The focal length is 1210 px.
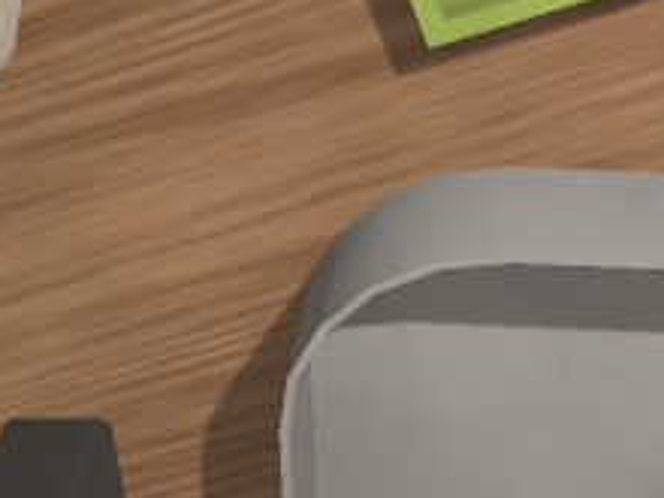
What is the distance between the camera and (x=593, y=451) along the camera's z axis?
14.11 inches

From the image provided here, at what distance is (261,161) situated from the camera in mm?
323

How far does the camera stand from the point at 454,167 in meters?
0.317

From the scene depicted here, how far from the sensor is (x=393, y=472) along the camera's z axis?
37.1 centimetres

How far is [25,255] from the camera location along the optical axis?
348 millimetres

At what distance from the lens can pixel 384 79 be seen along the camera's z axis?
1.004 ft

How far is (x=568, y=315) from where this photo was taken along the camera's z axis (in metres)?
0.333

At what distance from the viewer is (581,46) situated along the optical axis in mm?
294

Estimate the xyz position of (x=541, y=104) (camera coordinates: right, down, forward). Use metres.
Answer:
(0.053, -0.037, 0.304)

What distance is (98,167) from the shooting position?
1.082ft
